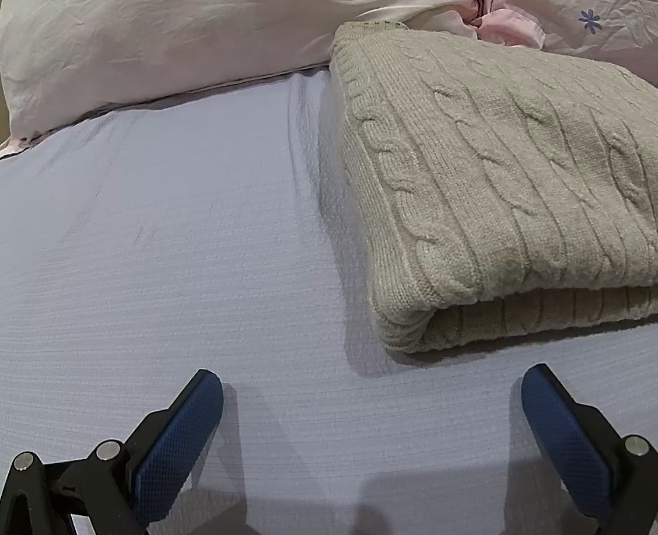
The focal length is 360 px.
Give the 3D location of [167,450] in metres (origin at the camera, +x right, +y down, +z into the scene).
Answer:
(-0.041, 0.045, 0.075)

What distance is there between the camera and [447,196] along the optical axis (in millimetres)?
103

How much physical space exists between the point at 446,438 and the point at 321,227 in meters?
0.102

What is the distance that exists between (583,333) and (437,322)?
6.6 centimetres

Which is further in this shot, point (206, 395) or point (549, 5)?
point (549, 5)

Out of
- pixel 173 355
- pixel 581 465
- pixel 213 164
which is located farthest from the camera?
pixel 213 164

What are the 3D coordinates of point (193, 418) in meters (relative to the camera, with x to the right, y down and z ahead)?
(-0.040, 0.042, 0.092)

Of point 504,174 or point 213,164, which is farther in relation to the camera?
point 213,164

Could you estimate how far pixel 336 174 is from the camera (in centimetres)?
18.3

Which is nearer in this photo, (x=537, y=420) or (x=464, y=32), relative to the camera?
(x=537, y=420)

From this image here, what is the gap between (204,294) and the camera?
0.142m

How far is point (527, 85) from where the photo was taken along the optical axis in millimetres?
128

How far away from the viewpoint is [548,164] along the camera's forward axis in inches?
4.33

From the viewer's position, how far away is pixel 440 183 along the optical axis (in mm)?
106

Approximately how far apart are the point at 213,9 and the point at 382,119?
0.817 feet

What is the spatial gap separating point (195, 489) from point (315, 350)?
6.5cm

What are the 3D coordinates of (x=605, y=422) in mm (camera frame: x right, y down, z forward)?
(68, 39, 65)

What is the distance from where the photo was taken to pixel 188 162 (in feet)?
0.675

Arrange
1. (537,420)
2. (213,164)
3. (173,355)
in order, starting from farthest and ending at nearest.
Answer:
(213,164) → (173,355) → (537,420)

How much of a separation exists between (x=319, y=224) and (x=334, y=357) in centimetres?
6.4

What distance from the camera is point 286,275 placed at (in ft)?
0.476

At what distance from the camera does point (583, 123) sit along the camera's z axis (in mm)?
108

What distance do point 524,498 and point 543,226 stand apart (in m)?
0.086
